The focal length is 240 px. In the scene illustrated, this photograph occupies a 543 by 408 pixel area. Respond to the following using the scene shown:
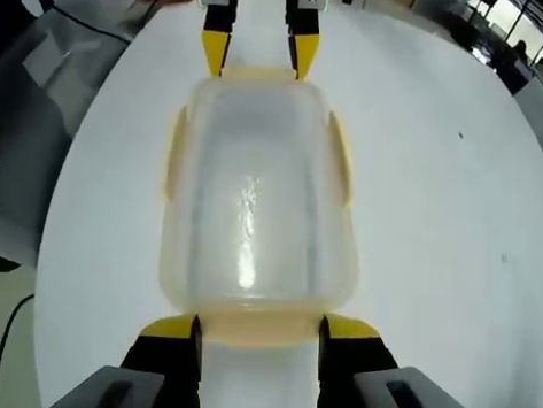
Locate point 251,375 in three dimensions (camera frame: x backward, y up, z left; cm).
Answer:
(-16.5, -14.2, 1.4)

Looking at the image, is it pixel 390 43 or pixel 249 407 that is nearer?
pixel 249 407

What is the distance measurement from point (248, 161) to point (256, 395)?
8.30 inches

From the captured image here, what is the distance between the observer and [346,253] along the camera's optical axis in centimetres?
21.2

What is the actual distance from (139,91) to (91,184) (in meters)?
0.153

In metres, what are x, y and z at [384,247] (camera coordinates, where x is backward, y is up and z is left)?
(-0.221, -0.042, -0.112)

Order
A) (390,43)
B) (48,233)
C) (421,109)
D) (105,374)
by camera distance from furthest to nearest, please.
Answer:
(390,43), (421,109), (48,233), (105,374)

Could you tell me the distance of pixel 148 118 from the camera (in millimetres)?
260

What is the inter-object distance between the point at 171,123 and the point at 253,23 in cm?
29.7

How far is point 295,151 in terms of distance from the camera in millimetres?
233

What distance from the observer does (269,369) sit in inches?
6.64

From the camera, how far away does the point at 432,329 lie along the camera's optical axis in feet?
0.619

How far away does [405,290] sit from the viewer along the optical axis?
204 mm

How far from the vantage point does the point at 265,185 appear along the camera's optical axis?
0.213m

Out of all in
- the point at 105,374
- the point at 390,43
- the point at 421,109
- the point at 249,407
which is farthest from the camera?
the point at 390,43

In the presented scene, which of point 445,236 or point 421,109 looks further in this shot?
point 421,109

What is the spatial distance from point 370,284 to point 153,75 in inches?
15.30

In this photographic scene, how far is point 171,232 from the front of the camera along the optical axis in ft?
0.653

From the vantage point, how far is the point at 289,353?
0.176 meters

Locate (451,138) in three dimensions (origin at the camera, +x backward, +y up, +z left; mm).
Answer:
(-303, 106, -292)

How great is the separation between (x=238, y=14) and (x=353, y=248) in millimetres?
500

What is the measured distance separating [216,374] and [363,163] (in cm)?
25.6

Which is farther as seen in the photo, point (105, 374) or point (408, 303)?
point (408, 303)
